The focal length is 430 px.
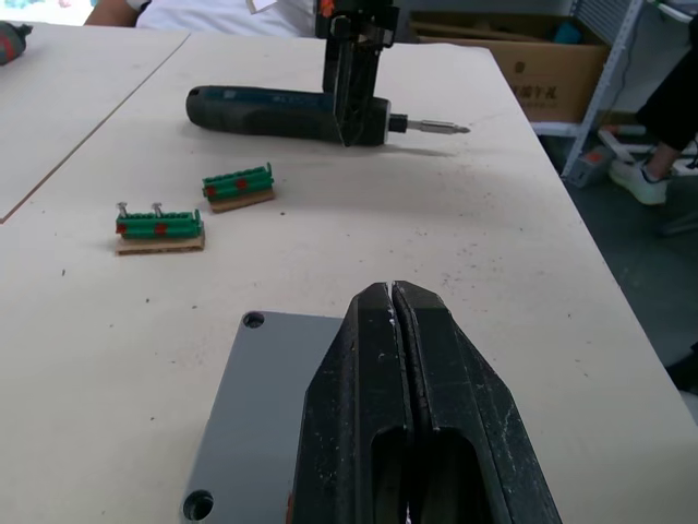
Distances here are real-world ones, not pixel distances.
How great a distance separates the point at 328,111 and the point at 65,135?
0.218 meters

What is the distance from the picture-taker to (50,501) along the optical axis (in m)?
0.154

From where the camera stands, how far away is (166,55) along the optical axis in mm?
502

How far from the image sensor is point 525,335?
0.225 m

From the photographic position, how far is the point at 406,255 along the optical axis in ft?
0.874

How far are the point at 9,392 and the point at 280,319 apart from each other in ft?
0.430

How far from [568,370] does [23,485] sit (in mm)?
239

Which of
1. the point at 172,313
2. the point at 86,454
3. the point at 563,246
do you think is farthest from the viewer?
the point at 563,246

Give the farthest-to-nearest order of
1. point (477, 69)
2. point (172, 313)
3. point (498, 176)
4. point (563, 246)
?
point (477, 69) → point (498, 176) → point (563, 246) → point (172, 313)

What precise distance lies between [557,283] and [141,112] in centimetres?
37.1

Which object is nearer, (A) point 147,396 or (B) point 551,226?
(A) point 147,396

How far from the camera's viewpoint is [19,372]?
19.2 cm

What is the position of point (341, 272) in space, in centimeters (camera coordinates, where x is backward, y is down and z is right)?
(-25.2, 0.9, -0.4)

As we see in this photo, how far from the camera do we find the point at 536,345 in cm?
22.1

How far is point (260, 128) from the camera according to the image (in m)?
0.358

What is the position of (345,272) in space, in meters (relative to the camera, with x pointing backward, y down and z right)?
(-0.252, 0.009, -0.002)

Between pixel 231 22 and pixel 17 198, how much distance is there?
662 mm

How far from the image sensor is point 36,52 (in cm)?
48.2

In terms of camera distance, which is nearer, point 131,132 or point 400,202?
point 400,202

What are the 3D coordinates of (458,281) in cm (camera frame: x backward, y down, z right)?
(-25.3, 1.4, 6.4)

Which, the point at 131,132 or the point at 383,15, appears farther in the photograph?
the point at 131,132

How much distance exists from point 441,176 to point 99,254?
0.801 feet

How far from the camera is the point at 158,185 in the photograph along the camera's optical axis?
30.5cm
